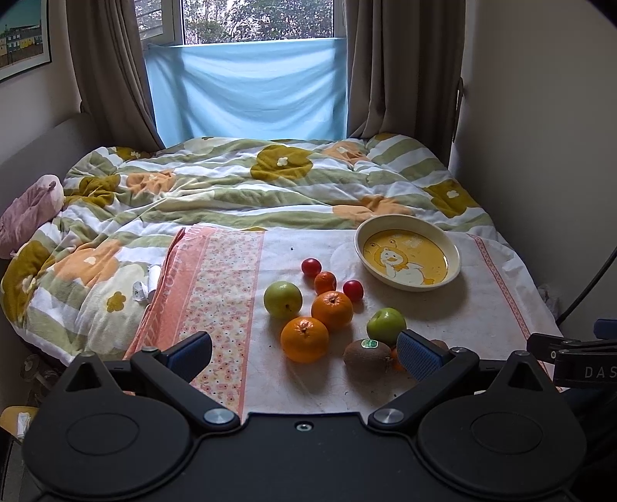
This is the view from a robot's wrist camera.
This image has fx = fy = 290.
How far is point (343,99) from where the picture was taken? It's 1.451 meters away.
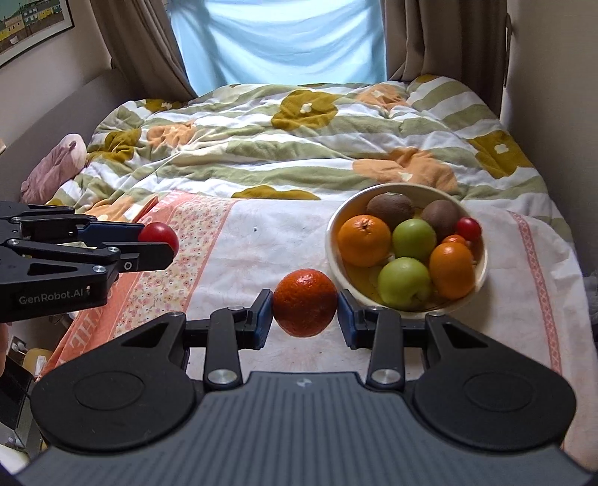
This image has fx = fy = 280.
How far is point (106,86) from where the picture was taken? It's 1.139 meters away.
